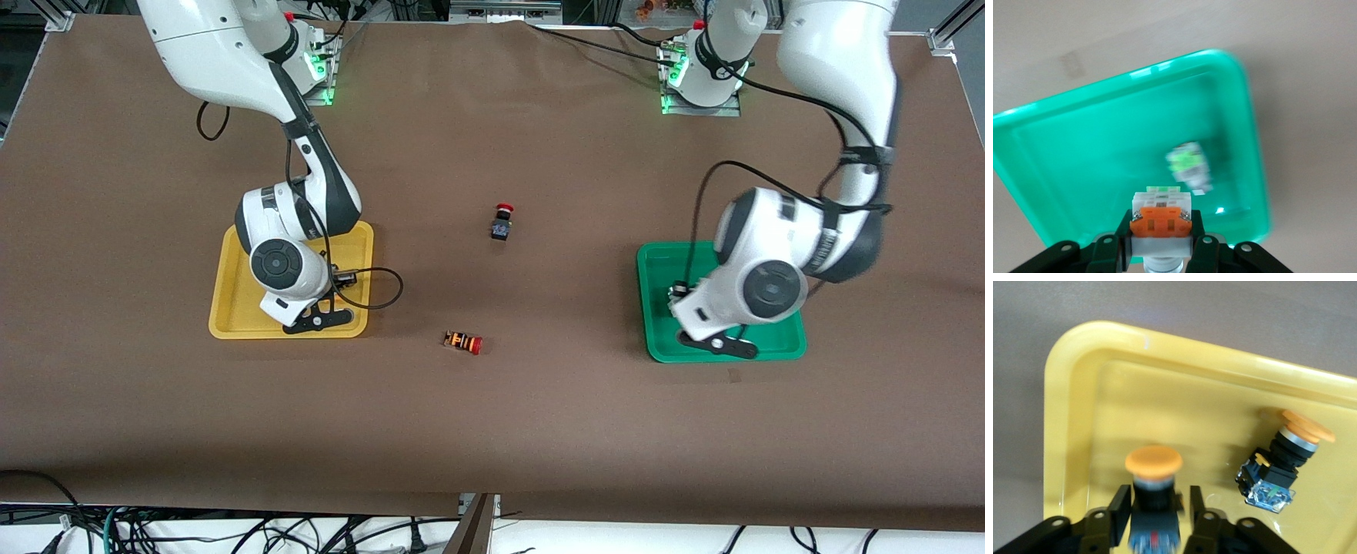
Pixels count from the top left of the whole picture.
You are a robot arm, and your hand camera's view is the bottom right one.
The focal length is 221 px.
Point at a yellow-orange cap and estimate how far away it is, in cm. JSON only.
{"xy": [1154, 461], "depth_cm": 15.5}
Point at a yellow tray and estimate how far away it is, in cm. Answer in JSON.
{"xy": [1066, 360], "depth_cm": 12.4}
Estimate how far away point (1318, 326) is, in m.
0.159
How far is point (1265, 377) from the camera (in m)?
0.142
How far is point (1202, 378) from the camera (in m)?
0.163
